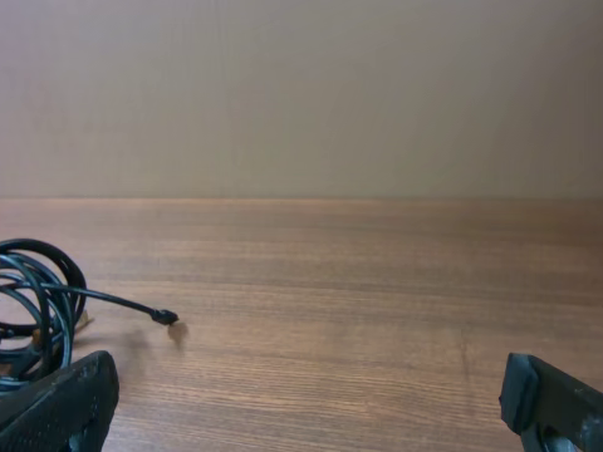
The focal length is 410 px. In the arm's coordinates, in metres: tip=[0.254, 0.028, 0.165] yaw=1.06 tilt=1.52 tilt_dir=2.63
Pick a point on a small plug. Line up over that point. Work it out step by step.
Small plug: pixel (162, 315)
Going straight down, the gripper lands: below the picture
Error right in the picture ≈ -0.153 m
Error up in the picture ≈ 0.228 m
Picture right, in the arm's axes = (cos(yaw), sin(yaw)) = (cos(1.06), sin(1.06)) = (0.489, 0.872)
Picture up, in the arm's axes = (-sin(yaw), cos(yaw)) = (-0.872, 0.489)
Move = error right · picture right + error up · picture up = -0.153 · (0.489, 0.872) + 0.228 · (-0.872, 0.489) = (-0.274, -0.022) m
Target = tip + move = (0.254, 0.028) + (-0.274, -0.022) = (-0.020, 0.006) m
Length of the move = √((-0.274)² + (-0.022)²) = 0.275 m
Already lined up (within 0.02 m)? 0.275 ≥ 0.02, so no
